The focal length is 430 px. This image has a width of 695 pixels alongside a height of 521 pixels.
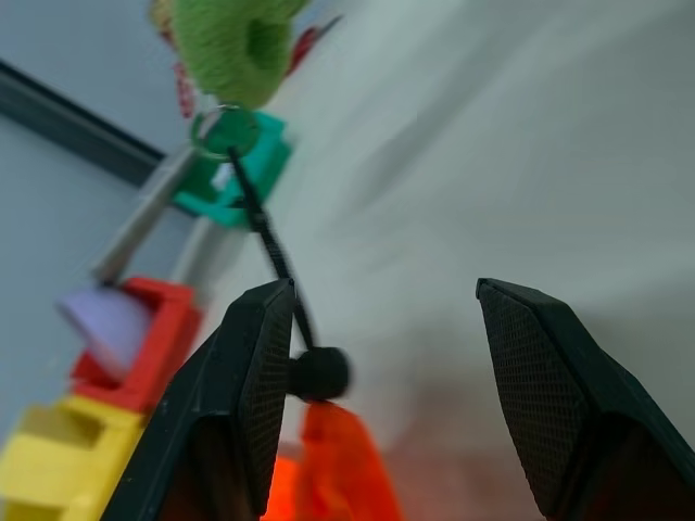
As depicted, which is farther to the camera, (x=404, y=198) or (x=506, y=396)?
(x=404, y=198)

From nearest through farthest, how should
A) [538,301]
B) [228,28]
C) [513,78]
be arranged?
[538,301]
[228,28]
[513,78]

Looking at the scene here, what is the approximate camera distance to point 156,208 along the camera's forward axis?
1.402ft

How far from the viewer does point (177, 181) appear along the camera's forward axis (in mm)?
438

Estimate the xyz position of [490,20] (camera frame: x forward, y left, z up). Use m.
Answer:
(0.248, -0.083, 0.142)

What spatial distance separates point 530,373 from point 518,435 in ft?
0.05

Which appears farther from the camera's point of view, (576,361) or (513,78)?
(513,78)

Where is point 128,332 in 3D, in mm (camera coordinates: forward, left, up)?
(397, 205, -67)

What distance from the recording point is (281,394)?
8.6 centimetres

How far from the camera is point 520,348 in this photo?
82 millimetres

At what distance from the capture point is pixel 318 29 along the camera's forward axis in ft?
2.15

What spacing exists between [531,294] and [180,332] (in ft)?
1.24

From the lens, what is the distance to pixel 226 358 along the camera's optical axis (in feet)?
0.22

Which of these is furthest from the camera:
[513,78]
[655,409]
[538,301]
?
[513,78]

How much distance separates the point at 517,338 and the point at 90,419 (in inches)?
18.16

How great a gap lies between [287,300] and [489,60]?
0.20 meters

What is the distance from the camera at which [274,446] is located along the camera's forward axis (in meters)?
0.08

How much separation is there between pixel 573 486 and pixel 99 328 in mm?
416

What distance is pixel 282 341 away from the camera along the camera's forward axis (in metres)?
0.09

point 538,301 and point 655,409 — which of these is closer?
point 655,409

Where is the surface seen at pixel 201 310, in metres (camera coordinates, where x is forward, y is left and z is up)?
(0.445, 0.153, -0.051)

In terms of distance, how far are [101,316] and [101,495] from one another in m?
0.15

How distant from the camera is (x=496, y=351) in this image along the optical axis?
96 millimetres
